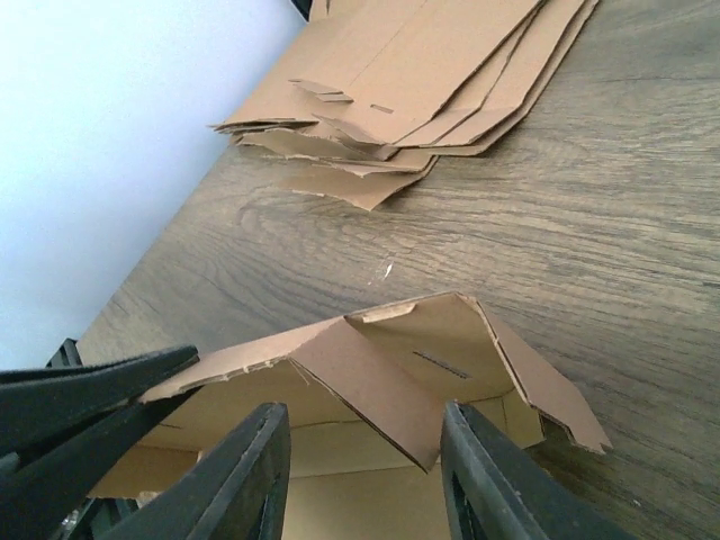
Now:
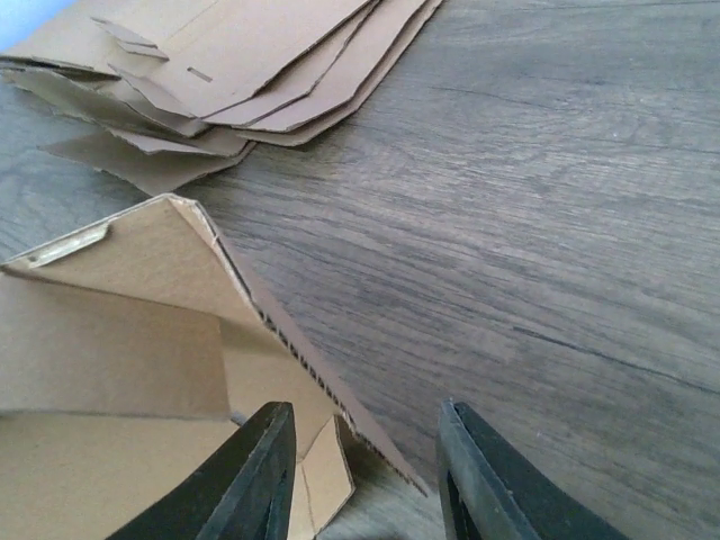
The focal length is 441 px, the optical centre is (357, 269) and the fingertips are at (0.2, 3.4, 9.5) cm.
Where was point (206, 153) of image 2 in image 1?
[401, 171]
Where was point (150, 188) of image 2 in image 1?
[361, 203]
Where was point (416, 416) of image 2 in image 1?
[612, 361]
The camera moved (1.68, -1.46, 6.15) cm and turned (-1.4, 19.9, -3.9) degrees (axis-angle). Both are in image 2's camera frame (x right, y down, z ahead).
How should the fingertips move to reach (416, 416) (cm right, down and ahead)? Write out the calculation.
Match in image 1: (612, 361)
Lens distortion: small
Without the rotation = (612, 361) rotated by (1.4, -19.9, 3.9) degrees = (430, 350)
Parallax in y = 350 - 416 = -66 px
Pixels from centre = 350 - 269 = 81 px
Depth = (focal length × move down - pixels from centre × move ahead) / parallax = (441 × (-1.46) - 81 × 6.15) / (-66) = (-643.86 - 498.15) / (-66) = -1142.01 / (-66) = 17.3 cm
Right of the camera = (x - centre x) × depth / focal length = (416 - 357) × 17.3 / 441 = 2.3 cm
Down from the camera = (y - centre y) × depth / focal length = (416 - 269) × 17.3 / 441 = 5.8 cm
From the fingertips = (right, down, depth) - fingertips = (2.3, 5.8, 17.3) - (0.2, 3.4, 9.5) = (2.1, 2.4, 7.8) cm
Between the fingers? no
